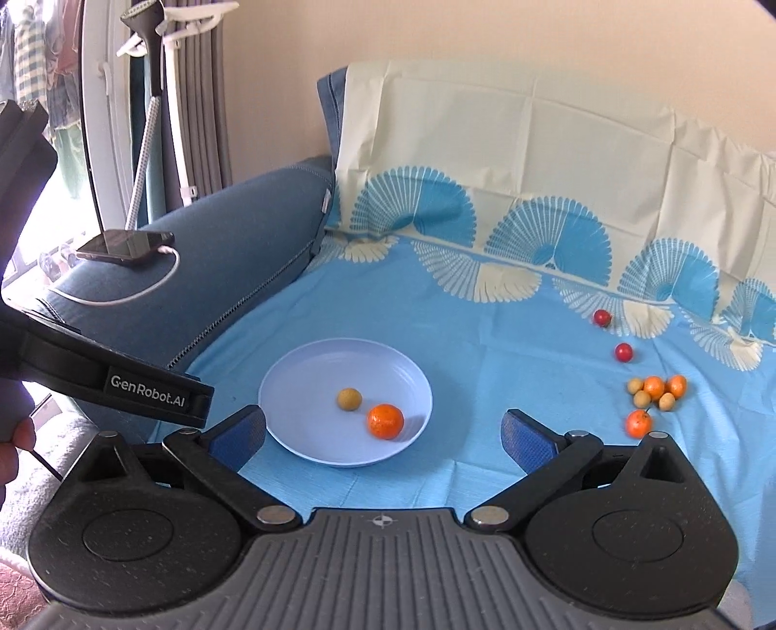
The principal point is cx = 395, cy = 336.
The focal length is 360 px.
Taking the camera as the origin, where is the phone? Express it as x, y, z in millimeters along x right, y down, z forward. (-367, -109, 386)
